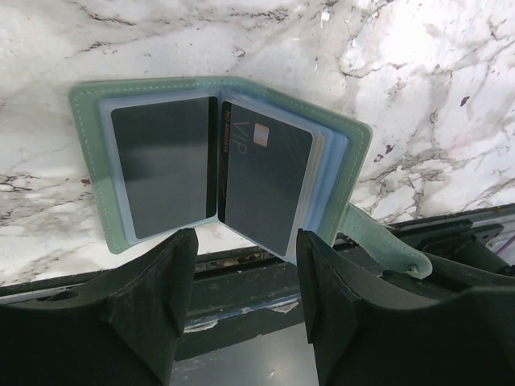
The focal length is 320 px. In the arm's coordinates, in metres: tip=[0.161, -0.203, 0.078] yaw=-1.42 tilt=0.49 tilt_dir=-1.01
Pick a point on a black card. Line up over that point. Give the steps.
Black card: pixel (265, 189)
Spot straight below the gripper: (206, 173)
Offset right in the picture ≈ 0.023 m
Offset up in the picture ≈ 0.001 m
Picture right, in the arm's axes = (cos(yaw), sin(yaw)) = (cos(-1.42), sin(-1.42)) = (0.150, -0.989)
Picture up, in the arm's axes = (-sin(yaw), cos(yaw)) = (0.989, 0.150)
Move = offset right × picture right + offset up × picture up = 0.023 × (0.150, -0.989) + 0.001 × (0.989, 0.150) = (0.004, -0.023) m
Goal = tip + move = (0.161, -0.203) + (0.004, -0.023) = (0.165, -0.226) m
Distance to move = √(0.004² + (-0.023)²) = 0.023 m
Lined up before moving (within 0.02 m)? 0.023 ≥ 0.02, so no
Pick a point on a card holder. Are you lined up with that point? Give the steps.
Card holder: pixel (88, 161)
Spot straight below the gripper: (206, 173)
Offset right in the picture ≈ -0.059 m
Offset up in the picture ≈ 0.023 m
Picture right, in the arm's axes = (cos(yaw), sin(yaw)) = (cos(-1.42), sin(-1.42)) = (0.150, -0.989)
Picture up, in the arm's axes = (-sin(yaw), cos(yaw)) = (0.989, 0.150)
Move = offset right × picture right + offset up × picture up = -0.059 × (0.150, -0.989) + 0.023 × (0.989, 0.150) = (0.014, 0.062) m
Goal = tip + move = (0.161, -0.203) + (0.014, 0.062) = (0.175, -0.141) m
Distance to move = √(0.014² + 0.062²) = 0.064 m
Lined up (within 0.02 m)? 0.064 ≥ 0.02, so no
